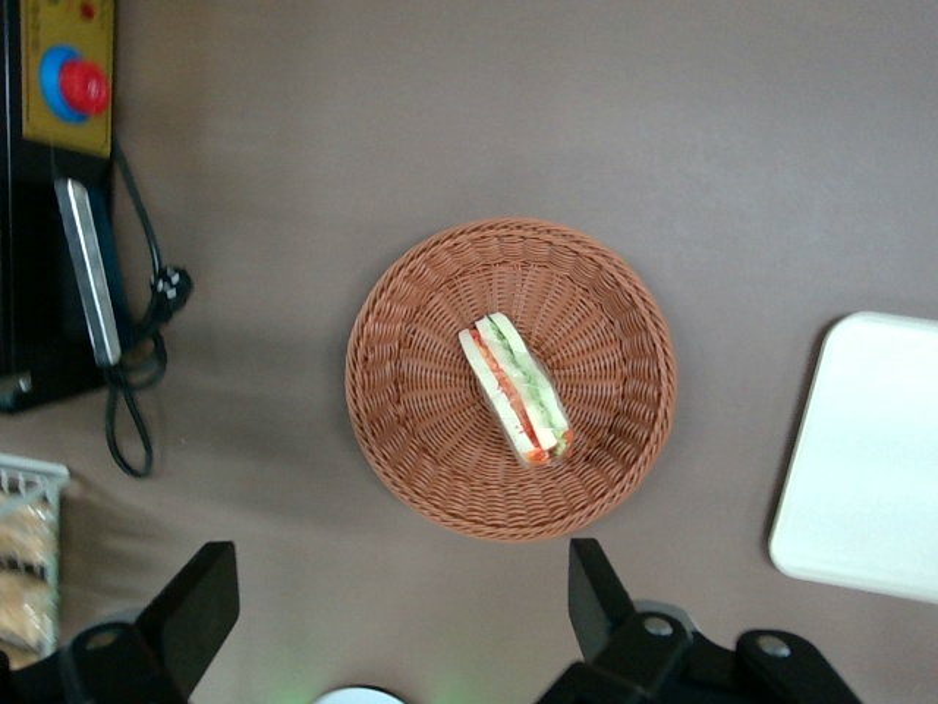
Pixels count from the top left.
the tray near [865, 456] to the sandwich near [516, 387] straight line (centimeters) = 35.6
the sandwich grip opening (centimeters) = 5.0
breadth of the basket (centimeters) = 29.3
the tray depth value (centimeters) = 54.2
